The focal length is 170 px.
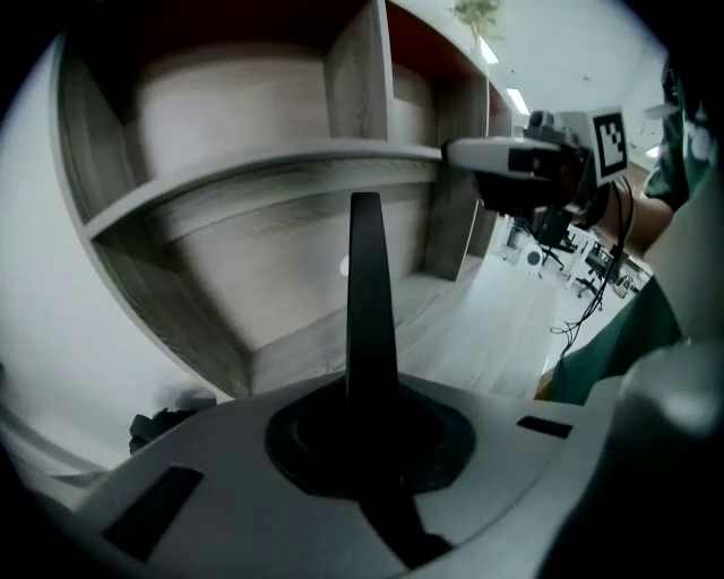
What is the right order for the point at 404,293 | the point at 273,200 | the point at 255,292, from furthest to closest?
the point at 404,293 → the point at 255,292 → the point at 273,200

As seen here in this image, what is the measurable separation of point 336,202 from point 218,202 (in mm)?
215

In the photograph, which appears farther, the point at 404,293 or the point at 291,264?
the point at 404,293

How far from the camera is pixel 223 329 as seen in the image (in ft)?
1.055

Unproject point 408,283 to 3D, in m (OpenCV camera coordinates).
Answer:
(0.145, -0.015, 0.541)

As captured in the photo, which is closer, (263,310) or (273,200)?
(273,200)

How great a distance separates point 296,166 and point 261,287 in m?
0.248

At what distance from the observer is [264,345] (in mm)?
408

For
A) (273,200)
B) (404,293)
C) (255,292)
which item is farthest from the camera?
(404,293)

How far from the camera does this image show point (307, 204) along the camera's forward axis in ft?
0.973

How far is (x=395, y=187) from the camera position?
372 mm

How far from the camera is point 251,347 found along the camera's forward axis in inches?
15.27

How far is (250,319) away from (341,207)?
32.6cm

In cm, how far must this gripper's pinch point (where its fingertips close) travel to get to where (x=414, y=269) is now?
52.3

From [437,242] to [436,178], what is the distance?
19.4cm

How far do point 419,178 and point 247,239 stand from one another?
424mm

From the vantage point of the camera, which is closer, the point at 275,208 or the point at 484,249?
the point at 275,208

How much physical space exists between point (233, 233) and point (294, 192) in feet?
0.426

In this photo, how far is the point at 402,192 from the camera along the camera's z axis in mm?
392

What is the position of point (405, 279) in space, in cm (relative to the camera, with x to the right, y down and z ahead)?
(13.7, -2.7, 55.4)

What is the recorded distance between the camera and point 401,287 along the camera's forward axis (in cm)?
52.7

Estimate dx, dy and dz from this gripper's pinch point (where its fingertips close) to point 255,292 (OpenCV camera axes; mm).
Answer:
(-241, -44, 220)

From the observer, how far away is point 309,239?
0.341m

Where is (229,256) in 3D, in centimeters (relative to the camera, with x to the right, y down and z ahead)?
(-24.7, -5.8, 26.3)

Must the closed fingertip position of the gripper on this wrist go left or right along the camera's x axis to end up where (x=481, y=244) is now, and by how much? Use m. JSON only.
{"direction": "right", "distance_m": 0.480}

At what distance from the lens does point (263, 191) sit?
238 millimetres
